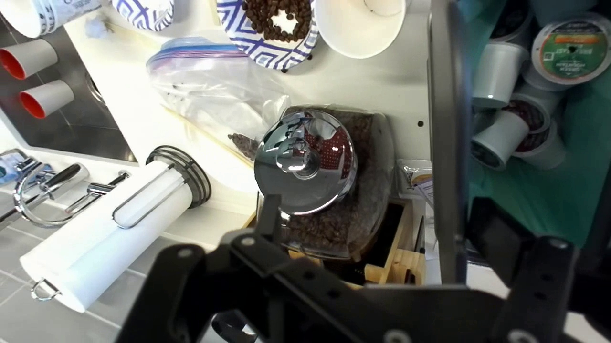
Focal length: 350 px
Give an estimate of the distance between pixel (x=8, y=64) and pixel (x=537, y=151).
(A) 0.269 meters
(B) 0.449 meters
(C) 1.250 meters
(D) 0.749 meters
C
Give an estimate of the distance between pixel (x=7, y=236) and pixel (x=233, y=117).
(A) 0.426 meters
(B) 0.752 meters
(C) 0.241 meters
B
Give an estimate of the distance between pixel (x=118, y=27) and pixel (x=112, y=201).
(A) 0.314 meters
(B) 0.154 meters
A
Find the depth of pixel (x=112, y=201).
(A) 0.648 meters
(B) 0.167 meters
(C) 1.276 meters
(D) 0.329 meters
A
does pixel (x=233, y=117) exceed 1 meter in distance from the camera
(A) No
(B) Yes
A
